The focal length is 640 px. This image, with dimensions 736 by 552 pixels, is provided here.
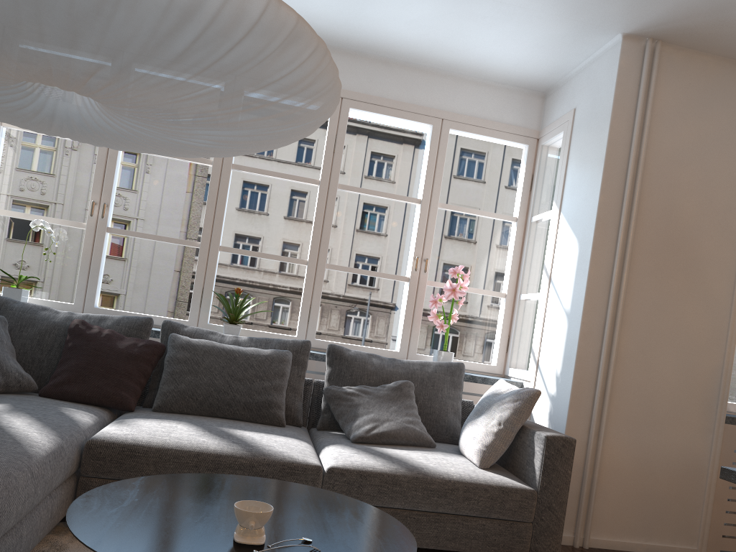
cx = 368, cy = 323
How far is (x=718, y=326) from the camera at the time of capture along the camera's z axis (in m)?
3.58

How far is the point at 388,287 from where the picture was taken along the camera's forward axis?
57.3 meters

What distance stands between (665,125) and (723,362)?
1366 mm

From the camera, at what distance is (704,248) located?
356cm

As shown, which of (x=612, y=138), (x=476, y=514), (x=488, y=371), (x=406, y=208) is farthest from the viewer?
(x=406, y=208)

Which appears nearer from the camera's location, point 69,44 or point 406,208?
point 69,44

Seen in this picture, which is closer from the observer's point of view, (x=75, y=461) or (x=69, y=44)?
(x=69, y=44)

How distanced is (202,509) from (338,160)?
9.80 feet

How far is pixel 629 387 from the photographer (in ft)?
11.5

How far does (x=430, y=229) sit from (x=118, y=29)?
3.16m

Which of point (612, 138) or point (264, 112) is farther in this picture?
point (612, 138)

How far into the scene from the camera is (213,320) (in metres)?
58.6

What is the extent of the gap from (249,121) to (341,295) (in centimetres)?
5631

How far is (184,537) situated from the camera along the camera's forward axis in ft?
4.58

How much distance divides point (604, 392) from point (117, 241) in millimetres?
59707

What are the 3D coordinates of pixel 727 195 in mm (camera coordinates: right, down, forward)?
(2026, -721, 3580)

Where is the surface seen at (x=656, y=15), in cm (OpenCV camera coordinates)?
(147, -157, 323)

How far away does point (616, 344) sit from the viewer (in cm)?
344

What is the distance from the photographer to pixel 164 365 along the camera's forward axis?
3.25m

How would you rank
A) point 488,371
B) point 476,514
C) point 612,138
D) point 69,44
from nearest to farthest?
point 69,44 → point 476,514 → point 612,138 → point 488,371

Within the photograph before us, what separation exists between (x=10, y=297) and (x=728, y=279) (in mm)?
4071

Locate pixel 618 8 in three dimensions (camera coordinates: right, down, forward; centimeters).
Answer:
(127, -160, 322)

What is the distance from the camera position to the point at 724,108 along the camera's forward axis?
3.57m
